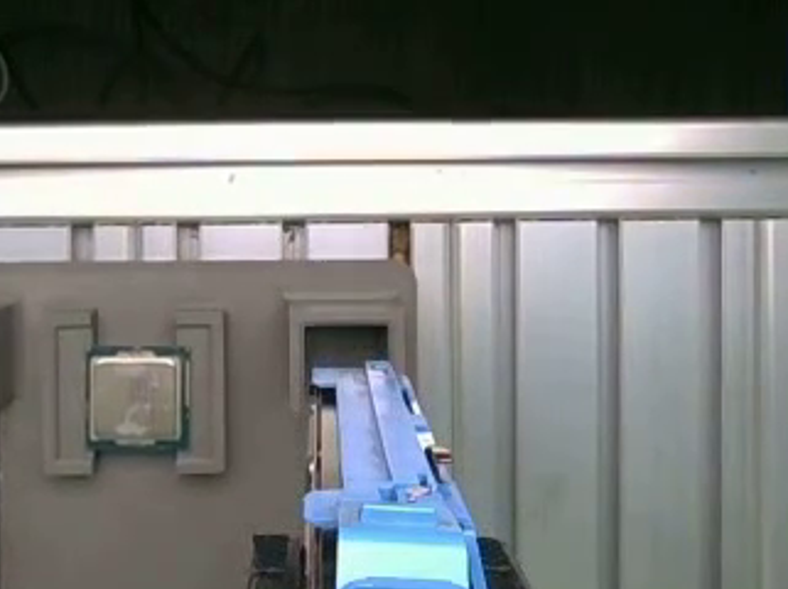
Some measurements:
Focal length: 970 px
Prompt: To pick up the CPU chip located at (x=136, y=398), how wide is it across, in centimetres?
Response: I'd estimate 3.6 centimetres.

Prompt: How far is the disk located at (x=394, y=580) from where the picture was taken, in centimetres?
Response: I'd say 12.1 centimetres.

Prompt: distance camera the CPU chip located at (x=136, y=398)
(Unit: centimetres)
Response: The camera is 34.1 centimetres from the CPU chip located at (x=136, y=398).

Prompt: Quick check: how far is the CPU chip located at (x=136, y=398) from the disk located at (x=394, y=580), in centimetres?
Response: They're about 23.4 centimetres apart.

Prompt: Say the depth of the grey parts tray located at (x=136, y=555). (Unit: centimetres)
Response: The camera is 35.3 centimetres from the grey parts tray located at (x=136, y=555).

